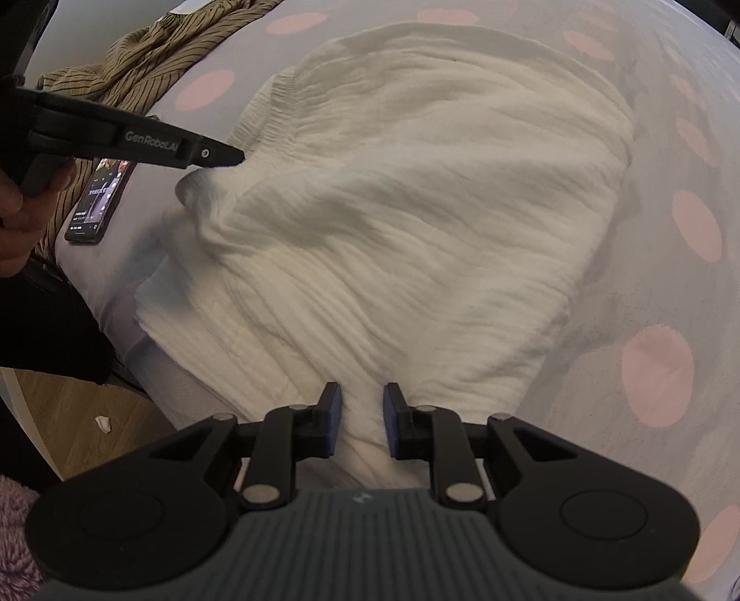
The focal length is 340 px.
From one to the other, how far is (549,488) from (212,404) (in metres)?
0.173

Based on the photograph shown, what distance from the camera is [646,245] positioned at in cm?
16.7

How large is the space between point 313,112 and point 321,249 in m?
0.096

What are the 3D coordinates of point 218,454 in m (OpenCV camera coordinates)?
(-0.032, 0.031, 0.067)

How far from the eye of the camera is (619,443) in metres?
0.141

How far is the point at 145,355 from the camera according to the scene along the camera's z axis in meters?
0.197

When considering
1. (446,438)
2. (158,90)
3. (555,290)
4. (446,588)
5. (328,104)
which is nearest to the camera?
(446,588)

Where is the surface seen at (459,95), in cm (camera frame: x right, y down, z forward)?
(5.1, -11.6, 15.4)

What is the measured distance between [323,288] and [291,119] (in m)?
0.123

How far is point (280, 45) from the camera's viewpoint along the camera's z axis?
0.280m

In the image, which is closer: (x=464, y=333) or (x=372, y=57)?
(x=464, y=333)

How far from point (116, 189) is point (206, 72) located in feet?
0.542

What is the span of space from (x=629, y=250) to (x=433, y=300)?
6.25 inches

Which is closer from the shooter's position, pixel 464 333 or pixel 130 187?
pixel 464 333

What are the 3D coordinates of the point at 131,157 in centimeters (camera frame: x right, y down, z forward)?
(-10.9, -7.3, 12.4)

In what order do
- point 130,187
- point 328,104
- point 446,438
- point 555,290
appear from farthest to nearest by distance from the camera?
point 130,187 → point 328,104 → point 555,290 → point 446,438

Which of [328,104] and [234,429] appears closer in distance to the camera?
[234,429]

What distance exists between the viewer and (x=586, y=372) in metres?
0.157

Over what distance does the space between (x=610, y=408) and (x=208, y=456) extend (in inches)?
7.45

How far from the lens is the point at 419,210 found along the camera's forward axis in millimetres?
116

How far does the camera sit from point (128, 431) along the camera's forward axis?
0.836 meters

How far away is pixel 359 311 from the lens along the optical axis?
11.8 cm

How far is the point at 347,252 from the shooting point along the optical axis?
0.124m
